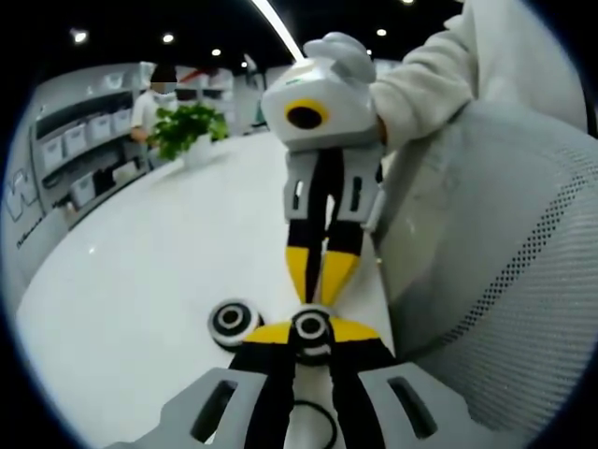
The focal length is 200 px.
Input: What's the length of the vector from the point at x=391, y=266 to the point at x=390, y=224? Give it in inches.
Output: Straight-line distance, the point at x=391, y=266 to the point at x=390, y=224: 2.2 inches.
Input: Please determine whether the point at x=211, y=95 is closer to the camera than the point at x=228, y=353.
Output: No.
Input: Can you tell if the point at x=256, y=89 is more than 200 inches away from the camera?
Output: No.
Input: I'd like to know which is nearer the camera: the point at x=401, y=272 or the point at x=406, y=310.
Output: Of the point at x=401, y=272 and the point at x=406, y=310, the camera is closer to the point at x=406, y=310.
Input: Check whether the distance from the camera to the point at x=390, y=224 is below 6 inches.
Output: No.
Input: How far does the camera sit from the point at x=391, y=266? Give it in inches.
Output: The point at x=391, y=266 sits 8.1 inches from the camera.
